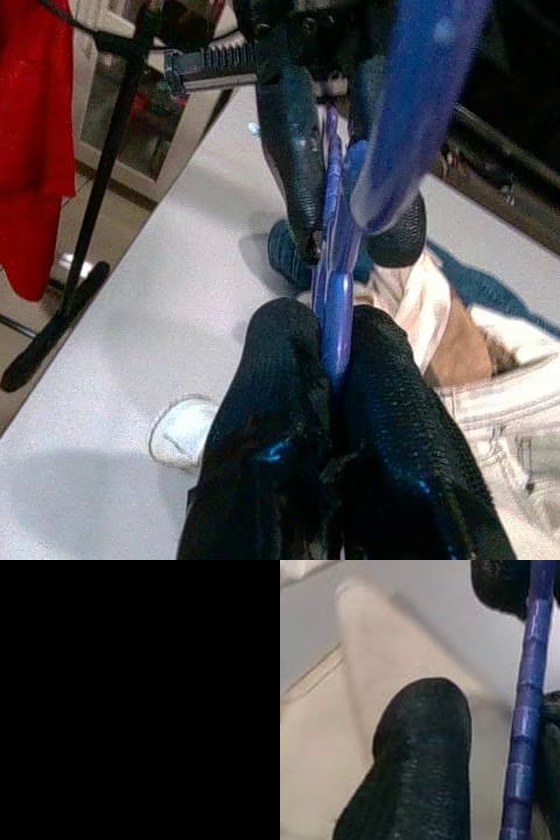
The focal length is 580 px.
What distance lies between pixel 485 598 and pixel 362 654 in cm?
37.9

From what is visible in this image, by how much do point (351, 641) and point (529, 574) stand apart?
15.86 inches

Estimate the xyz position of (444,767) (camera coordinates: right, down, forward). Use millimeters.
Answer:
(3, 9, 77)

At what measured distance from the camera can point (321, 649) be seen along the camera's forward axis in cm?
59.5

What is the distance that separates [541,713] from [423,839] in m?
0.03

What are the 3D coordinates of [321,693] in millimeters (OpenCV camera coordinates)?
(-89, -6, 528)

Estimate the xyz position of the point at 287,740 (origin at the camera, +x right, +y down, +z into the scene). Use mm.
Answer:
(-118, 35, 524)

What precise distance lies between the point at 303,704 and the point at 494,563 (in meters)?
0.45

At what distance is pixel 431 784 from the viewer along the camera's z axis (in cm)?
7.3

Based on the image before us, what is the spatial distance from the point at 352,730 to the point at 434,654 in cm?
9.0

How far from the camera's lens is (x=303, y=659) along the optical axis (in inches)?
23.90

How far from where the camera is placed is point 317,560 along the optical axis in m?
0.71

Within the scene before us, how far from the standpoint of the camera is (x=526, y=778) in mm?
81

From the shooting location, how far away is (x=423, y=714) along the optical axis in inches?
3.45

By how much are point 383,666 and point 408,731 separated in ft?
1.26

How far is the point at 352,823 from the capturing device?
0.07 metres

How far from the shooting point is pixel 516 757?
83 millimetres

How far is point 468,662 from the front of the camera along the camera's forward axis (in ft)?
1.51
